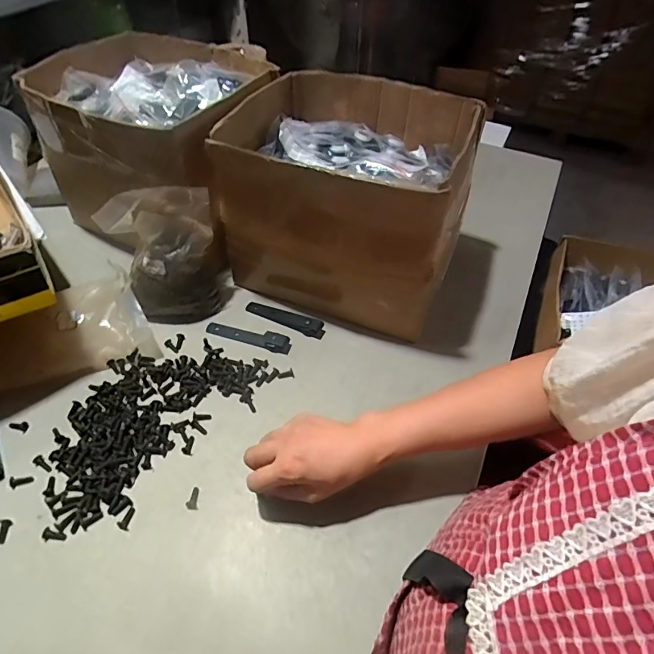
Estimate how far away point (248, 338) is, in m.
0.623
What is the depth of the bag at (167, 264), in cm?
63.2
